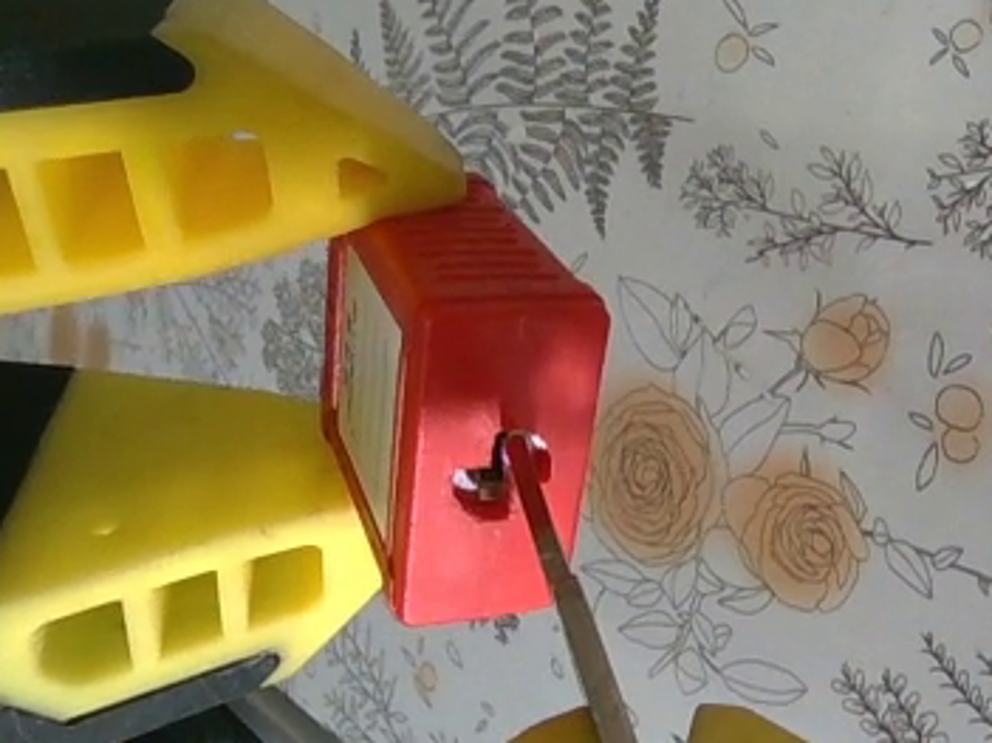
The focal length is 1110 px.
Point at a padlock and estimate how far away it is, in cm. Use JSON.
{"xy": [464, 334], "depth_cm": 10.7}
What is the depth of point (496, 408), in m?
0.112
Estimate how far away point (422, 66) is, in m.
0.302
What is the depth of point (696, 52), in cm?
23.2
